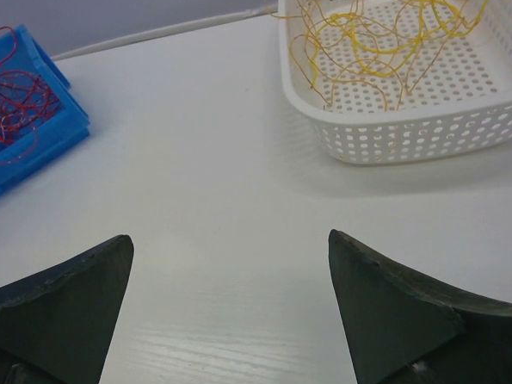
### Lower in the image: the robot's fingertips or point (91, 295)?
Point (91, 295) is lower in the image.

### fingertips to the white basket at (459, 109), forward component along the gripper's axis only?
About 124 millimeters.

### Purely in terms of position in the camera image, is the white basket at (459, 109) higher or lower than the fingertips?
The white basket at (459, 109) is higher in the camera image.

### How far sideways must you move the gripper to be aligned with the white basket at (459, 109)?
Estimate: 165 millimeters right.

